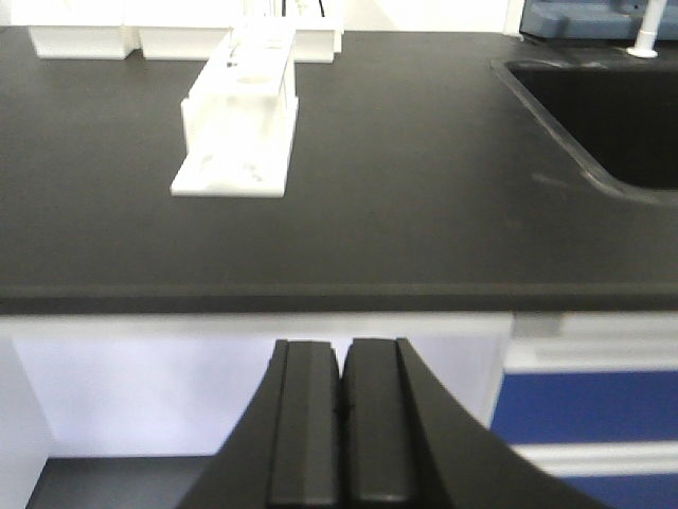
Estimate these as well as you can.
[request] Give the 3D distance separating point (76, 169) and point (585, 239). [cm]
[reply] approximately 46.0 cm
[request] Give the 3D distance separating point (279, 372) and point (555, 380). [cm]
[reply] approximately 41.0 cm
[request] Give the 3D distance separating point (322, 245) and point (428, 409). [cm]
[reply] approximately 32.0 cm
